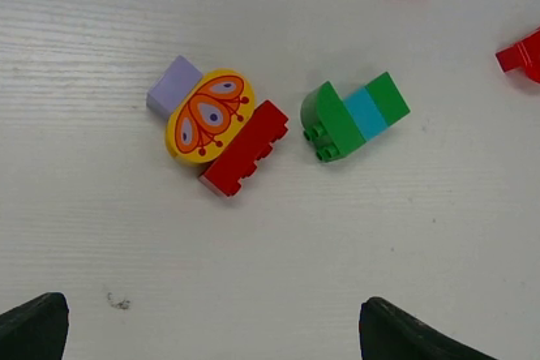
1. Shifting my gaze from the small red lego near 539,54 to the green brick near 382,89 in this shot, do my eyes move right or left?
left
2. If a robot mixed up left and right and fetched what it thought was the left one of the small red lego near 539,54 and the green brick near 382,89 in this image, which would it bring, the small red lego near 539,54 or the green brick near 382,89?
the small red lego
